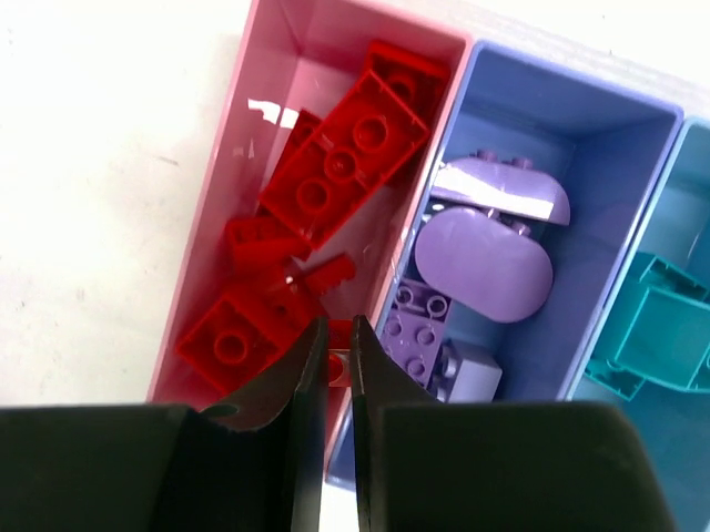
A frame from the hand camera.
> Sweeping your eyes across from the right edge, would the purple-blue bin near (602, 137) be seen after or before the midpoint?
before
> If this photo were flipped left-to-right, on which side would the purple-blue bin near (602, 137) appear, left or right?
left
